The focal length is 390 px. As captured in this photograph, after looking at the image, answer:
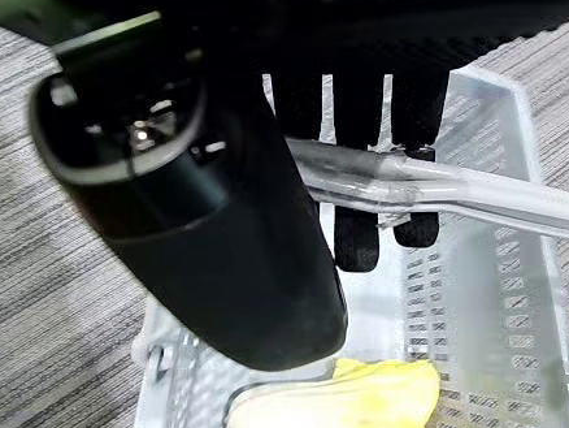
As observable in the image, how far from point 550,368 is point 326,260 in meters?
0.332

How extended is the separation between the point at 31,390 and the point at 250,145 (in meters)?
0.672

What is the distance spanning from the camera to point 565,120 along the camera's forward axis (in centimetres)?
66.7

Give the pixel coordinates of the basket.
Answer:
(500,299)

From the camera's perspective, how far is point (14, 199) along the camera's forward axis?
691mm

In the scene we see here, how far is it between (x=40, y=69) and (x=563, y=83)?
100.2 centimetres

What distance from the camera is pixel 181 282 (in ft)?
0.219

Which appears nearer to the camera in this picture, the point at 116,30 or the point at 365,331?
the point at 116,30

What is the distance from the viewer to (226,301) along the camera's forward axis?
7.2cm

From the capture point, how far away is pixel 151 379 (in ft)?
0.664

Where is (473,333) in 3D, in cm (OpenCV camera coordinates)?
(16.0, 10.1, 32.2)

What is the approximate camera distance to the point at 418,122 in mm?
111

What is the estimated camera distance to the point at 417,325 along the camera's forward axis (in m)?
0.374

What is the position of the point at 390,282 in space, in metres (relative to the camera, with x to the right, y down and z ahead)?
(0.115, 0.074, 0.420)

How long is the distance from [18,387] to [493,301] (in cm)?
62.4

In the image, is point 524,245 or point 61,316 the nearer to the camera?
point 524,245

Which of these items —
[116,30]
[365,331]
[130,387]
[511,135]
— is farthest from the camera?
[130,387]

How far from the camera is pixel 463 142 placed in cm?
33.0
